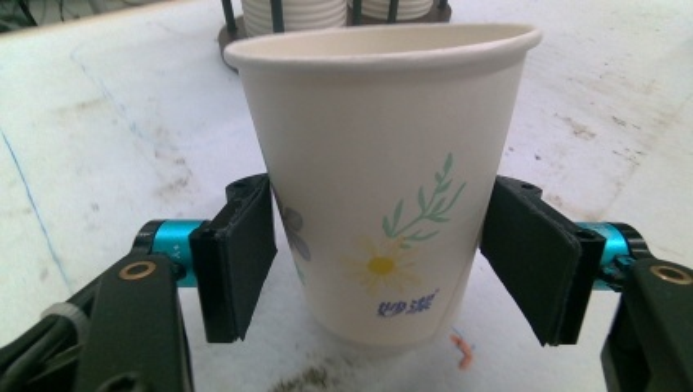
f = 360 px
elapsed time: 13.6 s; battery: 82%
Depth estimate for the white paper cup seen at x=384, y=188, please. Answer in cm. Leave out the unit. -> 6.6
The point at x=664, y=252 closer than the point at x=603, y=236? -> no
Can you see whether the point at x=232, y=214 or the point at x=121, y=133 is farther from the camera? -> point at x=121, y=133
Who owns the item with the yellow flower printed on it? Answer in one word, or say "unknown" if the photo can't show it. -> Unknown
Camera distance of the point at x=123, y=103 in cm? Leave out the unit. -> 21.1
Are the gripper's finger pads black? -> Yes, the finger pads are black.
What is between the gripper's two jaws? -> The gripper's jaws are around a paper cup.
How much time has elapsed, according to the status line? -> The elapsed time is 13.6 s.
